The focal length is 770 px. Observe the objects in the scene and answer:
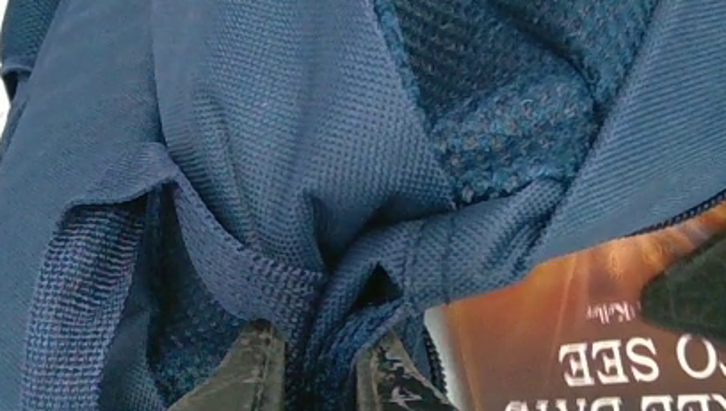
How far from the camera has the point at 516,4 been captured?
155mm

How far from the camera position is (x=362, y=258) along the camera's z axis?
4.85 inches

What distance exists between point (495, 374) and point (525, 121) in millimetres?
161

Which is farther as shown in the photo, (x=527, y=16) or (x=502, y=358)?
(x=502, y=358)

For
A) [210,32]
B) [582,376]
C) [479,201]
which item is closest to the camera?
[479,201]

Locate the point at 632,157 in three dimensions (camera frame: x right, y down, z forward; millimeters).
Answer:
(47, -8, 136)

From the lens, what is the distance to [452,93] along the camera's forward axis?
14.0cm

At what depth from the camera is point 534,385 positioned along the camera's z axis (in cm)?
26.6

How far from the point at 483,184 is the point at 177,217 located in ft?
0.199

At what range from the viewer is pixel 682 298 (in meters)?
0.238

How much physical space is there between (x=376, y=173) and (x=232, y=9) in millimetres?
46

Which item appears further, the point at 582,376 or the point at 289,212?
the point at 582,376

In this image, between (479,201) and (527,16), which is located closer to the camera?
(479,201)

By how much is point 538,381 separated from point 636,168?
146mm

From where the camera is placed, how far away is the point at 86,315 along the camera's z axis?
0.138 m

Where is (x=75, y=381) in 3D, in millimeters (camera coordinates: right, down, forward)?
(-52, 32, 135)

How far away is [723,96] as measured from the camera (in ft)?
0.511

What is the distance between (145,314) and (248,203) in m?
0.034

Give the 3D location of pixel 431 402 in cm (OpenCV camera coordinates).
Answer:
(0.8, 2.5, 9.4)

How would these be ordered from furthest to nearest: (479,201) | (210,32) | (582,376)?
(582,376)
(210,32)
(479,201)

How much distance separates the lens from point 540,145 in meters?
0.131

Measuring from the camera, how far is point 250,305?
0.428 ft
